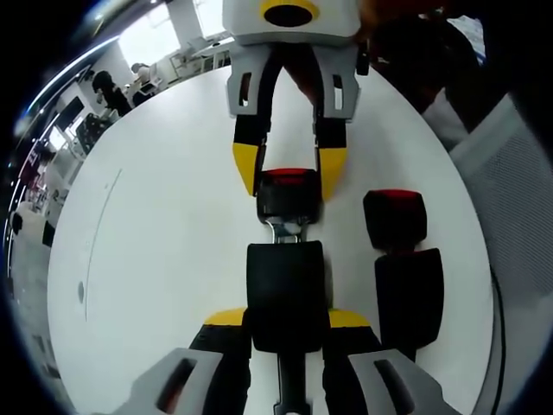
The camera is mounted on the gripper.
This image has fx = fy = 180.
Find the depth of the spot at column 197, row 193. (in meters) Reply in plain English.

Looking through the camera, the spot at column 197, row 193 is about 0.181 m away.

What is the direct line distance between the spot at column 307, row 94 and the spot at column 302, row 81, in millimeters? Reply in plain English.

Taking depth into account, the spot at column 307, row 94 and the spot at column 302, row 81 are 13 mm apart.

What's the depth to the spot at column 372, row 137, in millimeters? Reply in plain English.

Measured from the camera, the spot at column 372, row 137 is 190 mm away.

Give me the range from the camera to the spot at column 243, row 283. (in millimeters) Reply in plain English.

The distance between the lens and the spot at column 243, row 283 is 137 mm.

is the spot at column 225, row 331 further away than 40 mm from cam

Yes

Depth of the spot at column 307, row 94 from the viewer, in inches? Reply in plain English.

Measured from the camera, the spot at column 307, row 94 is 5.2 in away.

